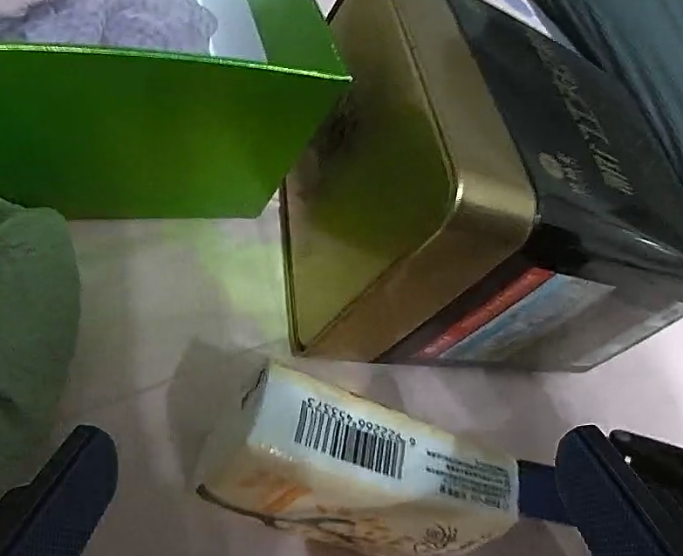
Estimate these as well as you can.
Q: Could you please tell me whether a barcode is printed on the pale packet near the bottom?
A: Yes, there is.
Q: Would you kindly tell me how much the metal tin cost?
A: I'm sorry, but I can't tell the tin's price from the photo.
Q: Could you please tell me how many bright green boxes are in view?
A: There is one bright green box in view.
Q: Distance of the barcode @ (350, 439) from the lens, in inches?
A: 4.4 in.
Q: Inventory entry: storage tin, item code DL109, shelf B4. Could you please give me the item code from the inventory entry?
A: The item code is DL109.
